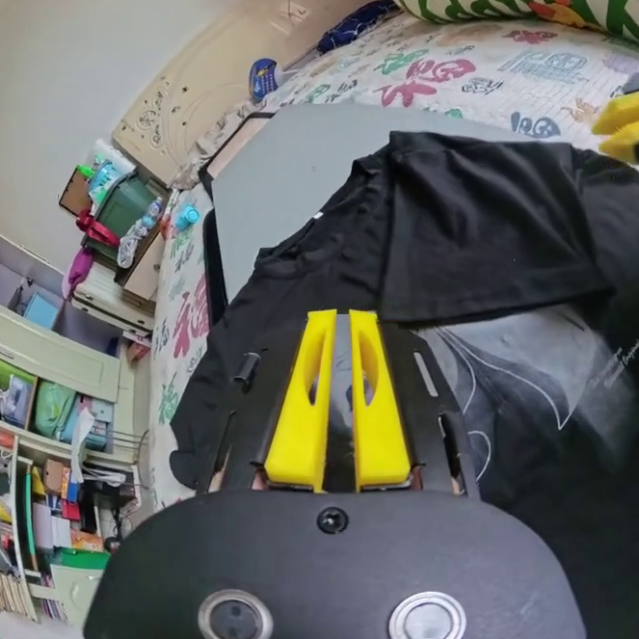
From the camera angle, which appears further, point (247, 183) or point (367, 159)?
point (247, 183)

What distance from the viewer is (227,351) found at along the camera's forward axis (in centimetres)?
51.2

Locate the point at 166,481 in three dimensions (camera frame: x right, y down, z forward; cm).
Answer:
(-39.0, 40.6, 55.4)

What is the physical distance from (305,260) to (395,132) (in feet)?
0.940

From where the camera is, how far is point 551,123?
0.264 meters

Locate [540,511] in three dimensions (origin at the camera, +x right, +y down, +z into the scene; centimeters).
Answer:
(19.0, 17.3, 15.2)

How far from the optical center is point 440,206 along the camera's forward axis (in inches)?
12.52

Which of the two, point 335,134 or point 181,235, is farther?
point 181,235

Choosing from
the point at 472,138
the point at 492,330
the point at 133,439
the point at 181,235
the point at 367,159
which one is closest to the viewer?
the point at 492,330

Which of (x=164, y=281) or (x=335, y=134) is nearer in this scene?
(x=335, y=134)

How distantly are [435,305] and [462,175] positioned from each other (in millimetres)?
199

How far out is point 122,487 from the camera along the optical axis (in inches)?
71.40

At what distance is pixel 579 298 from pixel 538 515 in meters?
0.206

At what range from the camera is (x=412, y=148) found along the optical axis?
1.219ft

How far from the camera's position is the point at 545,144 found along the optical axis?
0.764 ft

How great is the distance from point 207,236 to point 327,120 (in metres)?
0.569

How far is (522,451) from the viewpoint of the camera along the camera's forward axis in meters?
0.183

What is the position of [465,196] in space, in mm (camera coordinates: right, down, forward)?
(190, -162, 301)

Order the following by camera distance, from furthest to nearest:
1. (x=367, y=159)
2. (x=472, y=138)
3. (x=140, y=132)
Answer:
(x=140, y=132) > (x=367, y=159) > (x=472, y=138)

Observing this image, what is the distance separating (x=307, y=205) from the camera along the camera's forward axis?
1.815 feet

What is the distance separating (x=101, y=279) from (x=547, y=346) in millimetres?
2883

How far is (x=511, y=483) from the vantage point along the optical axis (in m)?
0.179

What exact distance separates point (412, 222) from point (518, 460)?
1.031 feet
